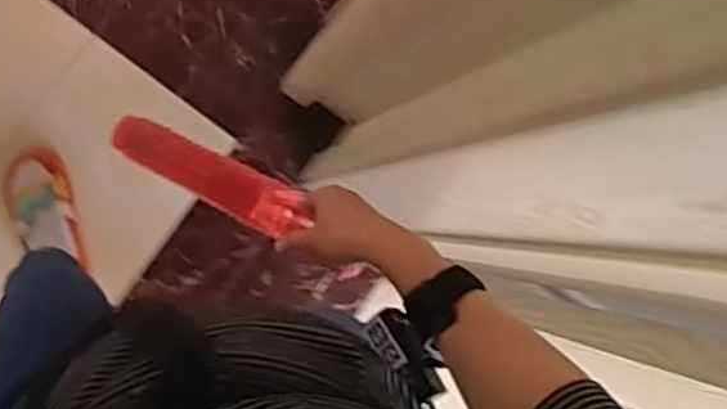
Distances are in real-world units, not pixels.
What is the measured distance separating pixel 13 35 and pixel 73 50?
118mm

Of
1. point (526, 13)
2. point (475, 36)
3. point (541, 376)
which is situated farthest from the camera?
point (475, 36)

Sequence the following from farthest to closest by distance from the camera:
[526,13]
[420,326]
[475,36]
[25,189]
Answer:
[25,189], [475,36], [526,13], [420,326]

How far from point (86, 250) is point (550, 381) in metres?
1.094

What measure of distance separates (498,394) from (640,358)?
24.9 centimetres

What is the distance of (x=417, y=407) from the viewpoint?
1.814 ft

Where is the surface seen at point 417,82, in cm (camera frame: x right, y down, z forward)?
(6.8, -15.7, 98.8)

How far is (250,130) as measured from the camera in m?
1.453

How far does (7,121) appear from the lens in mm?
1376

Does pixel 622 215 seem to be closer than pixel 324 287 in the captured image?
Yes

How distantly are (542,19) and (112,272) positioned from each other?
99.2 centimetres

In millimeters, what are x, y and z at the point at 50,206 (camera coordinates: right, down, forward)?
(-553, 4, 1323)

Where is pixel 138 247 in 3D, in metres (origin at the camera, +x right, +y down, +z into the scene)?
(-0.417, 0.080, 1.402)

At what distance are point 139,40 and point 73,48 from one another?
0.121 meters

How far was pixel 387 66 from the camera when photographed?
99.6 cm

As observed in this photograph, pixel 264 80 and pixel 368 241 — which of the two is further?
pixel 264 80

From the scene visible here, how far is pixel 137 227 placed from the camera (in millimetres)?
1397

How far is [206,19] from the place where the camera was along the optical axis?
4.742 feet

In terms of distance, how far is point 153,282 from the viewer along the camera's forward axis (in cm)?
141.3

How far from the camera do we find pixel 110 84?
1360 millimetres

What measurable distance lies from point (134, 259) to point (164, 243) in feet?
0.198

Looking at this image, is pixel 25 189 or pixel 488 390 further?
pixel 25 189

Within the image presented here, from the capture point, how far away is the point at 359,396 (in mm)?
503
